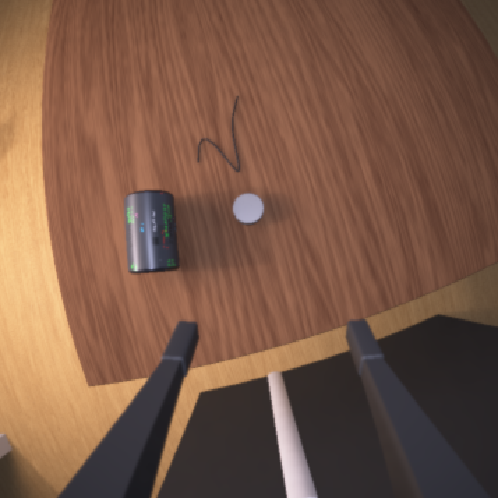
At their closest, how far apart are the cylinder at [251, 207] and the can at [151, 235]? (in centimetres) 8.4
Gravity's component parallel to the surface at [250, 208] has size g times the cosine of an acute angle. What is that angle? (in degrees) 90
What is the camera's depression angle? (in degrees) 87
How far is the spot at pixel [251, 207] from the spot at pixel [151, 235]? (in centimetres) 14.8
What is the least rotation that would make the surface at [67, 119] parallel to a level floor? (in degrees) 0
